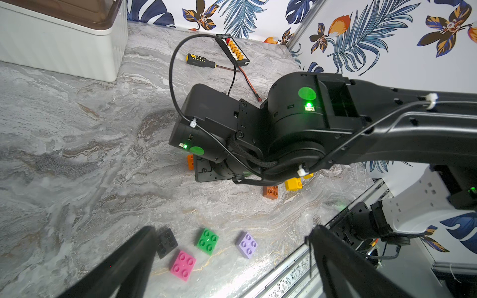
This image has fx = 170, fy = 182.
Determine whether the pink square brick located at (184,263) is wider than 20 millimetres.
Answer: Yes
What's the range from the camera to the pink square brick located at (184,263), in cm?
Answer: 28.3 centimetres
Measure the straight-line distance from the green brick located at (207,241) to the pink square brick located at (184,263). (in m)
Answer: 0.048 metres
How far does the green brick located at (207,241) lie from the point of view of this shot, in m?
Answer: 0.309 metres
